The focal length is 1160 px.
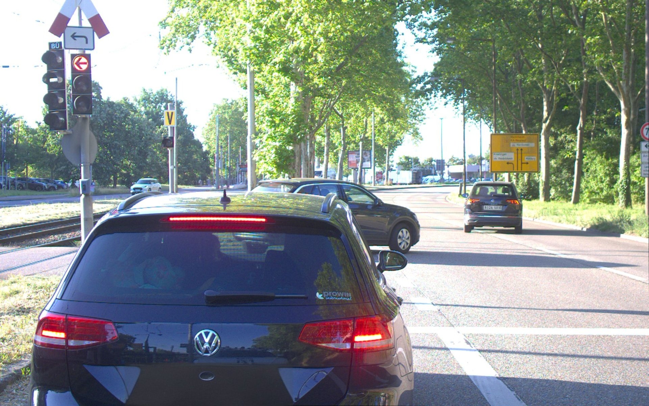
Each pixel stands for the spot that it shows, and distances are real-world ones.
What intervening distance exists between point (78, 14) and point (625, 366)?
8.93 meters

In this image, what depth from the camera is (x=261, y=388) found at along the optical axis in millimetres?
4762

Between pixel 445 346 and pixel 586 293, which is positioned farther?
pixel 586 293

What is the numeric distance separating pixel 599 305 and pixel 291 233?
10396mm

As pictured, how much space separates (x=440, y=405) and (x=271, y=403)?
3.47 m

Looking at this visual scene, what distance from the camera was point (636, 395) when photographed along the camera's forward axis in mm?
8470

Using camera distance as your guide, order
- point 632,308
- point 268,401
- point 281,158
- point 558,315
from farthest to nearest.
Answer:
point 281,158 → point 632,308 → point 558,315 → point 268,401

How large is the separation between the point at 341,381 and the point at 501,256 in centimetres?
2007

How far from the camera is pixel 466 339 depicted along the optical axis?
1126cm

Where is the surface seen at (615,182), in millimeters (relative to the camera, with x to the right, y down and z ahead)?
(18586, -1022, 73480)

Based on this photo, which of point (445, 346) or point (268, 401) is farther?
point (445, 346)

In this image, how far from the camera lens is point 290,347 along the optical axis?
4.70 m

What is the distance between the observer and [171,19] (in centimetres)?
6255

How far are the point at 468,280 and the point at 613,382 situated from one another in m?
8.93

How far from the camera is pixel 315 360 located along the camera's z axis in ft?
15.6

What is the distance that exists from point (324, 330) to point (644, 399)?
4305mm

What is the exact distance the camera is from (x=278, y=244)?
16.5ft

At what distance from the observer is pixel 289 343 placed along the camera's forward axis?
4.72 meters

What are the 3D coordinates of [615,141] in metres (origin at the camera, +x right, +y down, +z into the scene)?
(18.95, -3.68, 74.89)

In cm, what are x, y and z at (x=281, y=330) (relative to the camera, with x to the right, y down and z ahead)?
(-17, 54, 476)

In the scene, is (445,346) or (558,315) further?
(558,315)

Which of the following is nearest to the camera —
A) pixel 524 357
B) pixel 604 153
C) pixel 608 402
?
pixel 608 402

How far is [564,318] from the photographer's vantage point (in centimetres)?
1309
